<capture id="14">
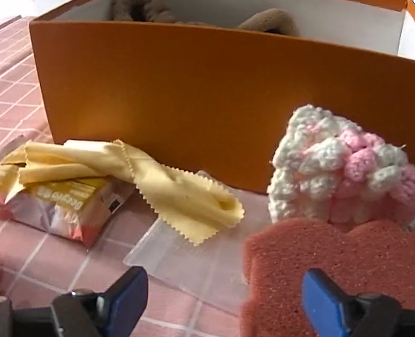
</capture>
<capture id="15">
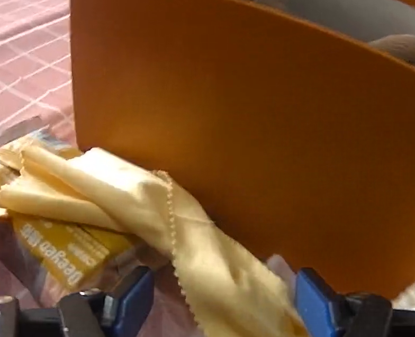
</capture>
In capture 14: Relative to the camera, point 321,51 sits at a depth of 21.0 centimetres.
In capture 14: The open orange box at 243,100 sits 24.5 centimetres from the camera.
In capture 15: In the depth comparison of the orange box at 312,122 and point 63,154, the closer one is the orange box at 312,122.
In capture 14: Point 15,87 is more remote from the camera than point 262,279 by 24.8 centimetres.
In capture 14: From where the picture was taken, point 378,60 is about 20.2 centimetres away.
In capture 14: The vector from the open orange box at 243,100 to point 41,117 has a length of 22.5 centimetres.
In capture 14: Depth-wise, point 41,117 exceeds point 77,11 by 5.8 centimetres.
